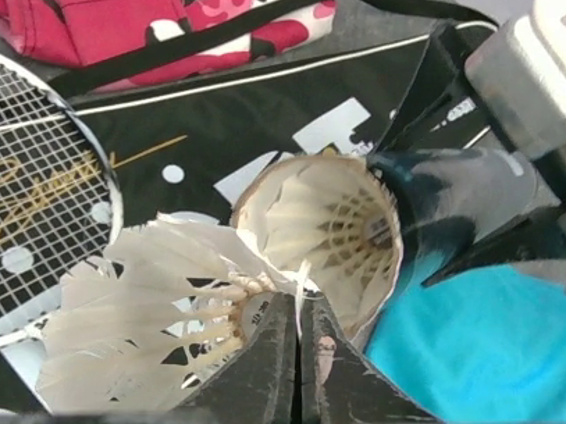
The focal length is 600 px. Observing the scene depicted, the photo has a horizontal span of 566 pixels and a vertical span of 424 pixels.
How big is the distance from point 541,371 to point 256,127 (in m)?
0.312

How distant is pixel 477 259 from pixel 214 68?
1.069 feet

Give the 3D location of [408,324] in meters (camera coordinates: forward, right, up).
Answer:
(0.468, 0.099, -0.089)

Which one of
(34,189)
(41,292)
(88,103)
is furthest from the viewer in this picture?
(88,103)

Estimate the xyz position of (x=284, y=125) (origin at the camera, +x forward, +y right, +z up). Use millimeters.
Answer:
(528, 2, 75)

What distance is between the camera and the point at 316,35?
0.573 metres

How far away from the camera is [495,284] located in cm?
49.8

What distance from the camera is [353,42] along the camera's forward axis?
2.021 ft

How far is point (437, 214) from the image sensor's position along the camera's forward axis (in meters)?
0.249

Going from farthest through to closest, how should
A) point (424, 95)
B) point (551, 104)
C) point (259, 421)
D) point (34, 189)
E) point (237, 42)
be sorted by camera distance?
point (237, 42)
point (34, 189)
point (424, 95)
point (551, 104)
point (259, 421)

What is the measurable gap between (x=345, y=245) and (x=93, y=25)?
34.8 cm

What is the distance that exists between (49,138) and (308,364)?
400 mm

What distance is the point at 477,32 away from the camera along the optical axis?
0.664m

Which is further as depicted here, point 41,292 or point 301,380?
point 41,292

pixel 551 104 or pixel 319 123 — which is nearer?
pixel 551 104

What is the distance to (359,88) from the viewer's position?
1.882 ft

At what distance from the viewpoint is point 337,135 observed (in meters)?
0.540

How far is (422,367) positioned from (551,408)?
115 mm

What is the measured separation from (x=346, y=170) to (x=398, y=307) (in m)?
0.285

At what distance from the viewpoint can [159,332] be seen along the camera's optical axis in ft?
0.512

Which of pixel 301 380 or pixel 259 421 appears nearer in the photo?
pixel 259 421

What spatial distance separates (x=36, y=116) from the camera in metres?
0.453

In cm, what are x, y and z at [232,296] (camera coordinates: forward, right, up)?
(15.2, -1.2, -2.1)
